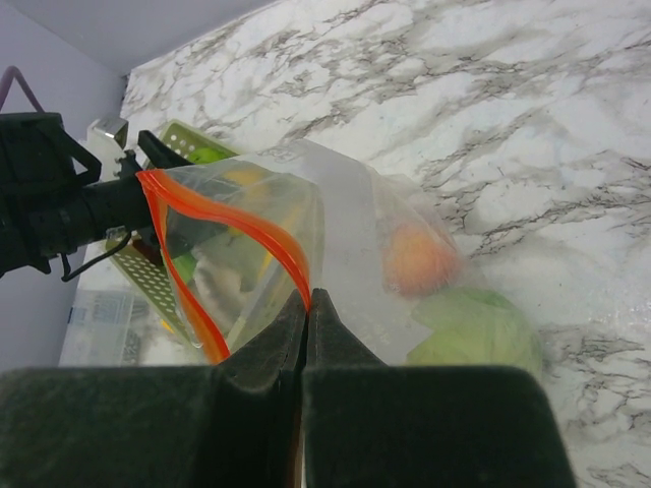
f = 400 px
pixel [202, 429] vs pixel [173, 35], which is further away -> pixel [173, 35]
Does pixel [27, 146] lie farther from the camera than pixel [165, 28]? Write 1 for yes and 0 for no. -> 0
Which has the lower depth value, pixel [474, 57] or pixel [565, 200]? -> pixel [565, 200]
Where along the depth axis is pixel [607, 217], counting from the camera? -> approximately 12.9 inches
How far is pixel [173, 35] located from pixel [27, 146]? -> approximately 20.4 inches
